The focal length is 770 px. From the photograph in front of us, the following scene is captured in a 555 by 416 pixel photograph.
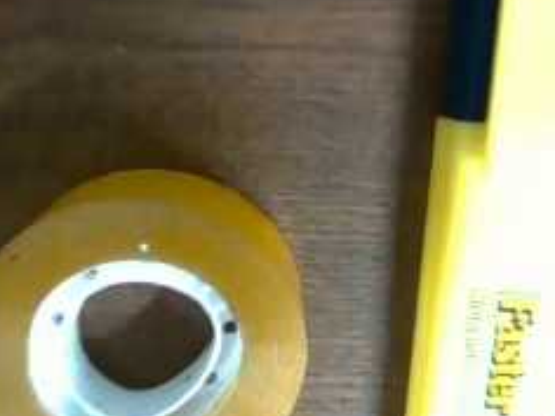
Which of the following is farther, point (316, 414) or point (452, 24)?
point (316, 414)

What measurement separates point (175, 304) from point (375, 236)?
3.8 centimetres

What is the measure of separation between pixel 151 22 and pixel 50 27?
1.6 centimetres

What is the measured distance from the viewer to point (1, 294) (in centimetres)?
11.7

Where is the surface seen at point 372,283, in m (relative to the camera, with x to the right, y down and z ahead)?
(0.017, 0.014, 0.137)

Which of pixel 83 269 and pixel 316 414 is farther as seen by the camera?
pixel 316 414

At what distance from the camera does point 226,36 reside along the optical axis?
12.5cm

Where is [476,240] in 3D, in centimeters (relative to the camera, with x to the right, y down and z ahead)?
(3.0, 0.5, 11.9)

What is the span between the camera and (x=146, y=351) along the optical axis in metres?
0.14

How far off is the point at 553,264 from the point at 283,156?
46 millimetres

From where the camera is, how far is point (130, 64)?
12.6 cm

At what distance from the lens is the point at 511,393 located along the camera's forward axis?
0.13 meters

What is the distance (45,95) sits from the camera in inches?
4.99

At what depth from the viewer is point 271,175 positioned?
0.13 metres

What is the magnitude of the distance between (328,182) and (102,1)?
4.7 cm

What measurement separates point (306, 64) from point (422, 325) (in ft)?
0.16

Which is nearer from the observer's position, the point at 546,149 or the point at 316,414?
the point at 546,149

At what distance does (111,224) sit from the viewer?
0.374ft

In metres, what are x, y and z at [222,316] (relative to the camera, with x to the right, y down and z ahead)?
(-0.009, 0.017, 0.119)

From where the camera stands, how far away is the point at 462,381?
127 mm

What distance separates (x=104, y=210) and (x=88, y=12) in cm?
3.3
